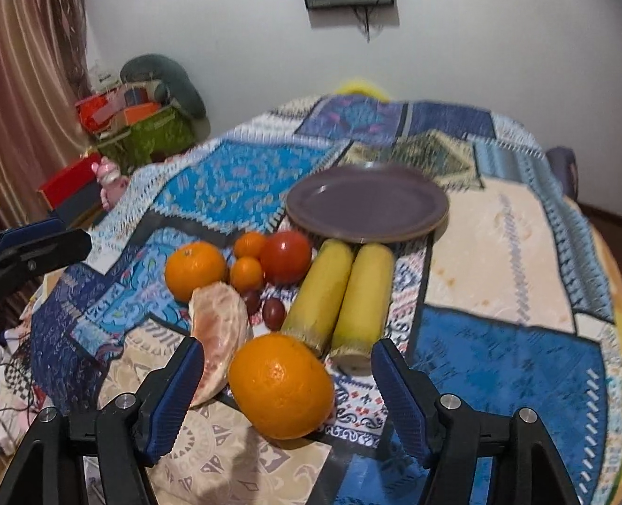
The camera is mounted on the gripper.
Prompt: Find the purple plate. Give the pixel, then the depth in centimetres.
Response: x=367, y=205, 34.3 cm

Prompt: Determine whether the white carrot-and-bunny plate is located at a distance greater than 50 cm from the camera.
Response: I don't see a white carrot-and-bunny plate.

Prompt: How far does the surface at x=352, y=464 lie from the point of view of this shot, in centimetres? Reply in plain English.
Response: The surface at x=352, y=464 sits about 13.8 cm away.

Prompt: For the log: distance between the surface at x=275, y=23 and the surface at x=291, y=236, in centimetres? Reply in plain English.
Response: They're about 140.2 cm apart.

